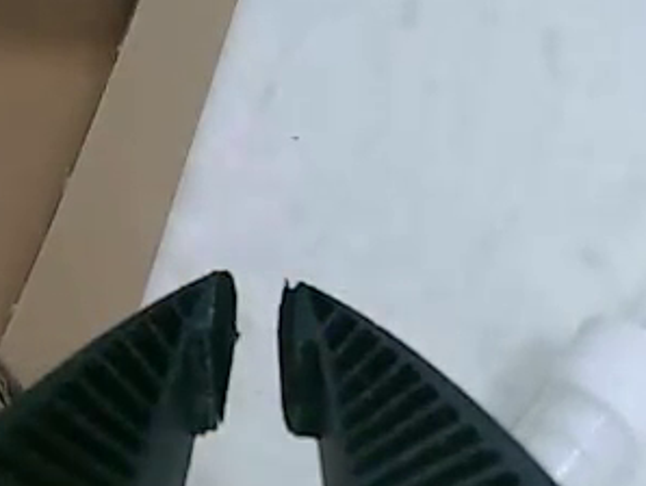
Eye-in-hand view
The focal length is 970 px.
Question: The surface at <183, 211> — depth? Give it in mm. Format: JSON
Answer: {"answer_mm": 253}

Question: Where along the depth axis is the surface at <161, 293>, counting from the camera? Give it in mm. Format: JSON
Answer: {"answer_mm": 236}

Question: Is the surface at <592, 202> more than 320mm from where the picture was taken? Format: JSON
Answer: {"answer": false}

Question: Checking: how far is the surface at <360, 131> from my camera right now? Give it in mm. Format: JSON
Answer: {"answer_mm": 265}

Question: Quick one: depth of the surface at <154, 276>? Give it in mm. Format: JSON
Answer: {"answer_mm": 240}

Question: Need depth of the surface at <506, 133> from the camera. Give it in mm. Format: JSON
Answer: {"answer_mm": 259}

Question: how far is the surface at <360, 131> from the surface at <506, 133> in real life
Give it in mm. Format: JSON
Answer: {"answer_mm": 39}

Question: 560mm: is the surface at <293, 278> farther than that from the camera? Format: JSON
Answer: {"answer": false}

